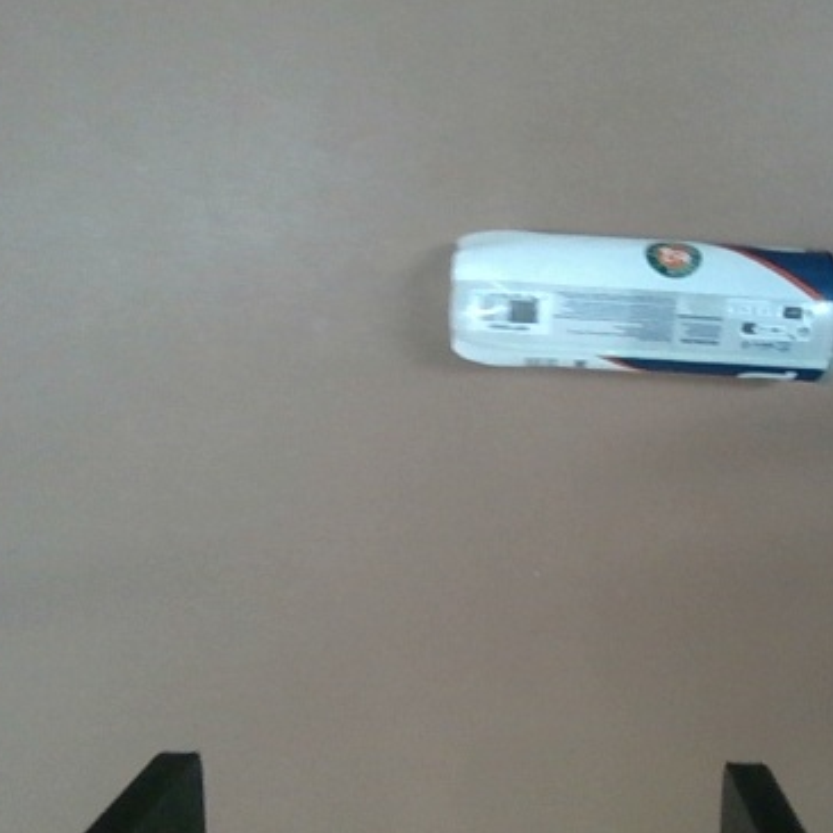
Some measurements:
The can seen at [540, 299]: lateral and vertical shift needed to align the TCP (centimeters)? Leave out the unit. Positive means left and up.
-2.1, 13.0
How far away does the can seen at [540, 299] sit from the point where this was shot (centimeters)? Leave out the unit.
46.6
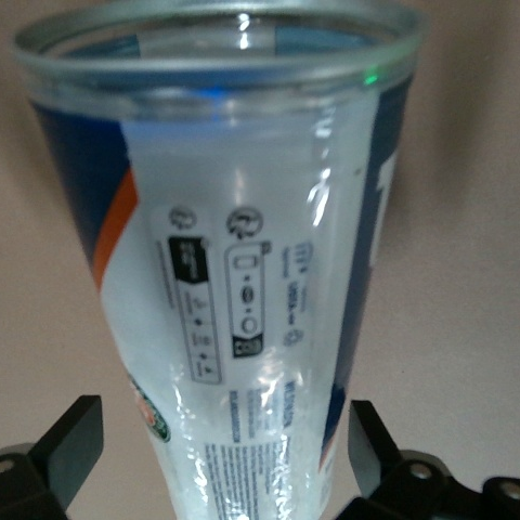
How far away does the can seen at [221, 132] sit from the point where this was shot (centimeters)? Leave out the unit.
5.8
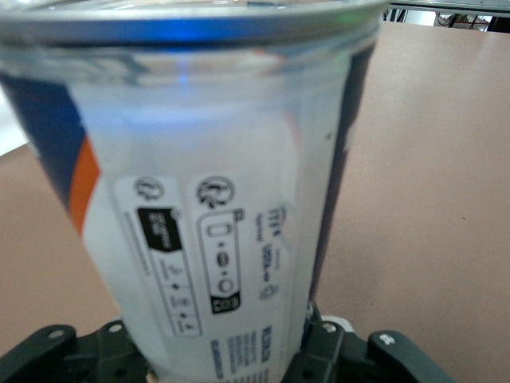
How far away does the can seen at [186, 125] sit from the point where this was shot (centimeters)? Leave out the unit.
4.9
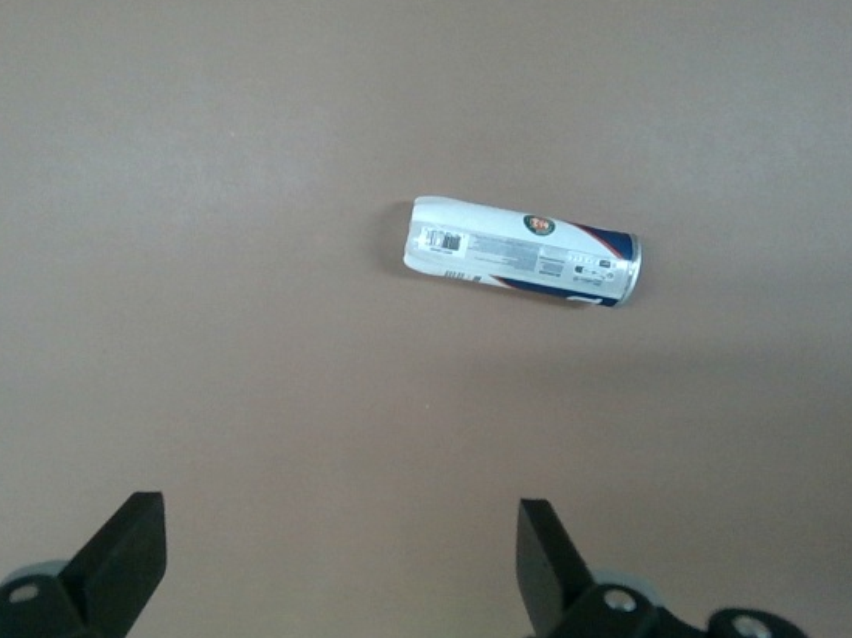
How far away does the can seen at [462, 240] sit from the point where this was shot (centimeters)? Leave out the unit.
54.9
